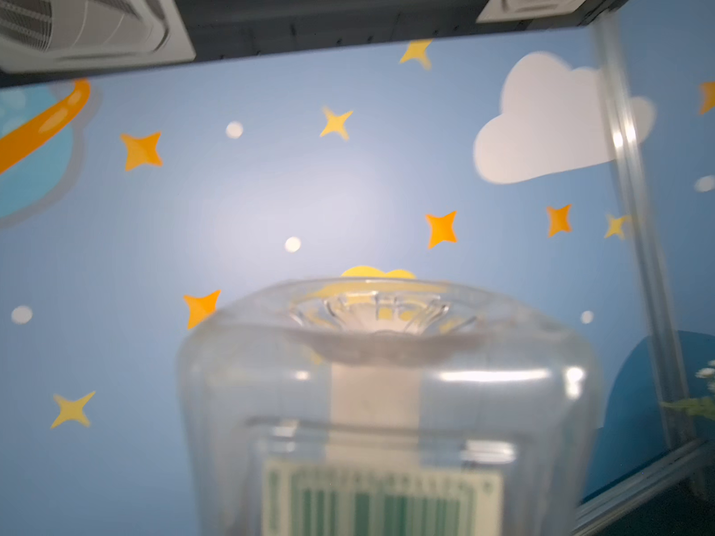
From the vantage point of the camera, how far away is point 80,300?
40.2cm

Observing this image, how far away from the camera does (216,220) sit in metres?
0.442

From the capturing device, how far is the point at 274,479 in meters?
0.099

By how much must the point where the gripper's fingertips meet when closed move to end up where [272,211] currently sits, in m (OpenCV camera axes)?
(-0.129, -0.133, 0.369)

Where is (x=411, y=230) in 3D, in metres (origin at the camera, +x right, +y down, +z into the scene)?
(0.091, -0.055, 0.502)

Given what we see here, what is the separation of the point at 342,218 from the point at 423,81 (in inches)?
10.29

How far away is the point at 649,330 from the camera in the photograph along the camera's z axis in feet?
1.965

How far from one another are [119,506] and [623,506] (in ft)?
2.767

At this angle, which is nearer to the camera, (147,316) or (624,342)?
(147,316)

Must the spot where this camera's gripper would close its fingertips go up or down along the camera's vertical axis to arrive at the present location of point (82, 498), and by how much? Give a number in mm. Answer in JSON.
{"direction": "down", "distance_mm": 220}

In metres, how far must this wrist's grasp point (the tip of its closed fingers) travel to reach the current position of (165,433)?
0.444

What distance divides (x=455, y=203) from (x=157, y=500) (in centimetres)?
61.0

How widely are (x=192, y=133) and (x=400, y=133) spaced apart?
309 millimetres

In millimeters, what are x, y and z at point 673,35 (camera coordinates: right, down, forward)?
(523, -357, 505)

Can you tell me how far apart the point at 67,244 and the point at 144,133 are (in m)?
0.166

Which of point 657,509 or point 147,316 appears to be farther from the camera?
point 657,509

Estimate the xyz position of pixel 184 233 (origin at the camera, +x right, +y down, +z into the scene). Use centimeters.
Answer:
(-24.0, -4.2, 43.3)

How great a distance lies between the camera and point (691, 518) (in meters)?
0.505

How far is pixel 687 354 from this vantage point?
1.806 ft

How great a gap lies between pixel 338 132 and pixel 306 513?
0.492 meters

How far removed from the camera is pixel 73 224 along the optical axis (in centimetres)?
40.8

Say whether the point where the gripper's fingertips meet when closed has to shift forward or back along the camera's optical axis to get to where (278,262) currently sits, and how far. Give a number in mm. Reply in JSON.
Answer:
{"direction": "forward", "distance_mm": 365}

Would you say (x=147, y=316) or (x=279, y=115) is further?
(x=279, y=115)

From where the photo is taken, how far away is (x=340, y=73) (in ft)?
1.620

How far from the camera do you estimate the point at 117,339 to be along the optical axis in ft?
1.334
